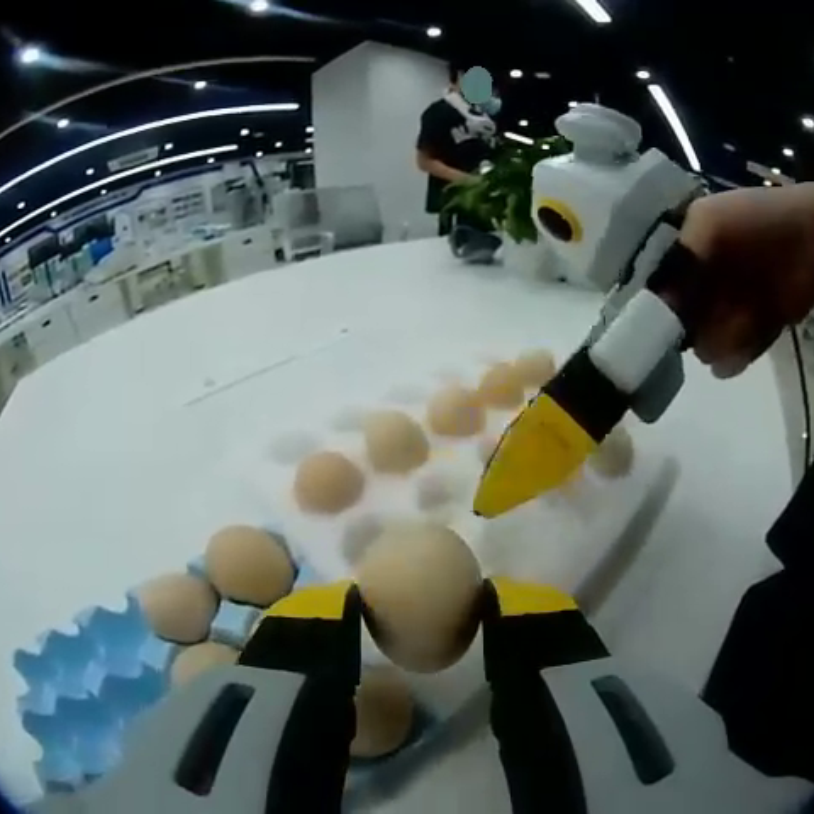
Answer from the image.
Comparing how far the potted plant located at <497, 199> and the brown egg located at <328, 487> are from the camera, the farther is the potted plant.
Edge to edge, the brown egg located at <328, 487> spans 4.1cm.
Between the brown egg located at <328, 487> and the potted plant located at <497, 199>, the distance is 74.1cm.
